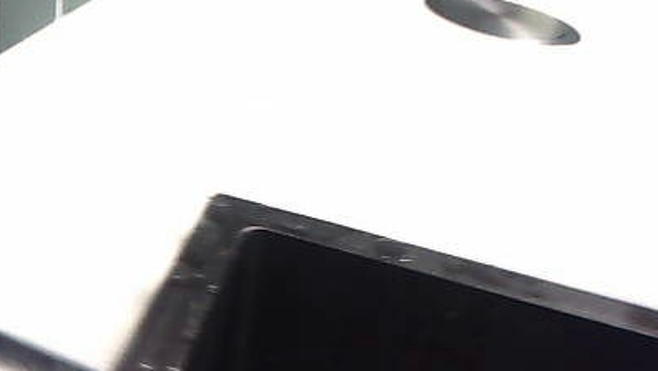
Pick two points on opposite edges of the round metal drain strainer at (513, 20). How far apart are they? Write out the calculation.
Real size: about 15.8 cm
Edge pixels: (426, 3), (579, 33)
Apparent size = sqrt((579 - 426)^2 + (33 - 3)^2) = 156 px
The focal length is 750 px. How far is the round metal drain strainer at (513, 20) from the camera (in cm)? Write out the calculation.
Depth = focal length * real size / apparent size = 750 * 15.8 / 156 = 76.0 cm
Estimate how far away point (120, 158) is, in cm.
43.5
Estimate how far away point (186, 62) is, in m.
0.579
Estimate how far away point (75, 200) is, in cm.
39.2
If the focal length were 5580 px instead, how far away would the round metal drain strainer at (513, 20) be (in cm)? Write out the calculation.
Depth = focal length * real size / apparent size = 5580 * 15.8 / 156 = 565.2 cm
